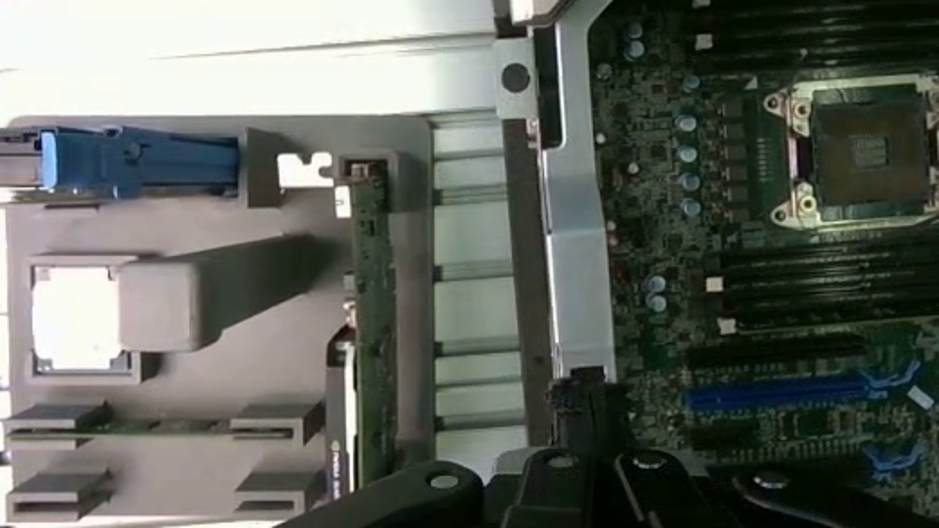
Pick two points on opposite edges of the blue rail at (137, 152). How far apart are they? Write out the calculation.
Real span ≈ 2.4 cm
Edge pixels: (137, 128), (137, 197)
Span in the image = 197 - 128 = 69 px
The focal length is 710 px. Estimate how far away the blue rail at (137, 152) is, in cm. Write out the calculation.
Distance from the camera = focal length · real span / span in the image = 710 · 2.4 / 69 = 24.7 cm
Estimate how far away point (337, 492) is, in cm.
29.3
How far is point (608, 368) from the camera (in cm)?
20.5
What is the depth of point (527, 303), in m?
0.35
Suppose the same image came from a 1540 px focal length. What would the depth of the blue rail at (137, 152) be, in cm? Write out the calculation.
Distance from the camera = focal length · real span / span in the image = 1540 · 2.4 / 69 = 53.6 cm
